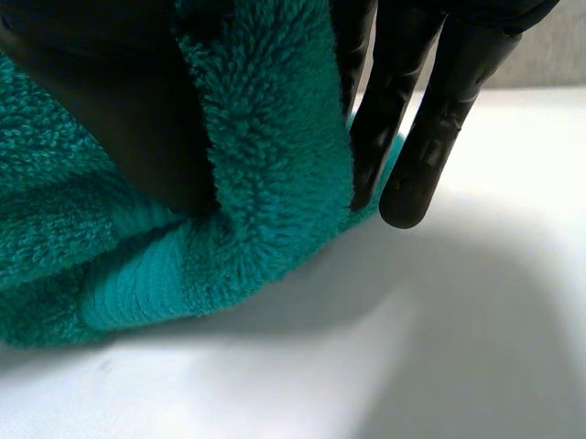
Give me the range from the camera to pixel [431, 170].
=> 11.9 cm
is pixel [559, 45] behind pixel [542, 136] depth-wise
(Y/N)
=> Y
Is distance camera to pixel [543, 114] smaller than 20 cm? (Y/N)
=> N
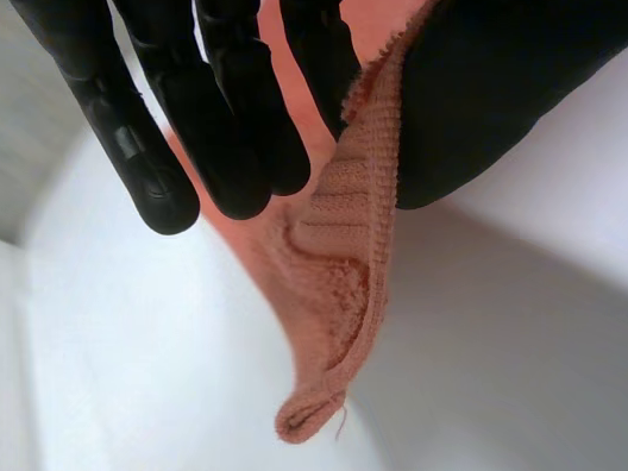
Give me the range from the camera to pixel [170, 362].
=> 29.1 cm
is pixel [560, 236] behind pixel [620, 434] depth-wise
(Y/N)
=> Y
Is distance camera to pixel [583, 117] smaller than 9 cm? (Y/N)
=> N
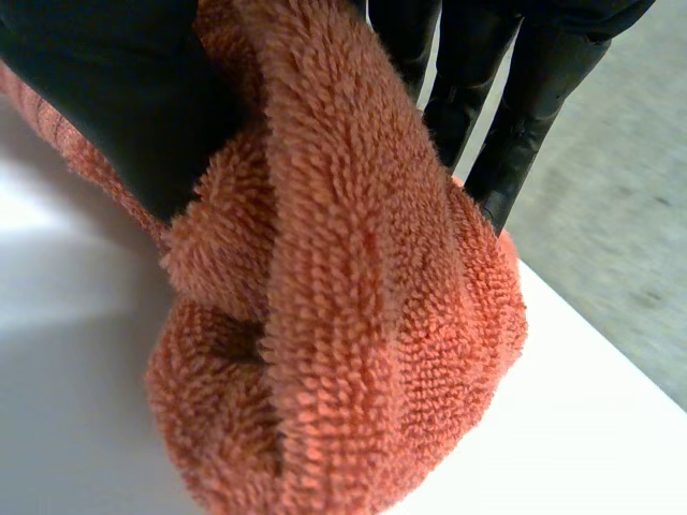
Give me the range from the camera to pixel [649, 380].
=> 51.5 cm
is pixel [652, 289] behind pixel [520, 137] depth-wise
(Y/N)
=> Y
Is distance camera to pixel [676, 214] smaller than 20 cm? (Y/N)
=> N
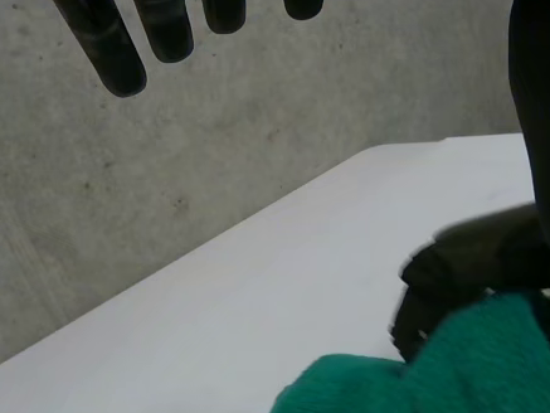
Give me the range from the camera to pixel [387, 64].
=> 104.1 cm
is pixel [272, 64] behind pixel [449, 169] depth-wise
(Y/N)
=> Y
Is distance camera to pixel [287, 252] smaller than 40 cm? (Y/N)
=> N
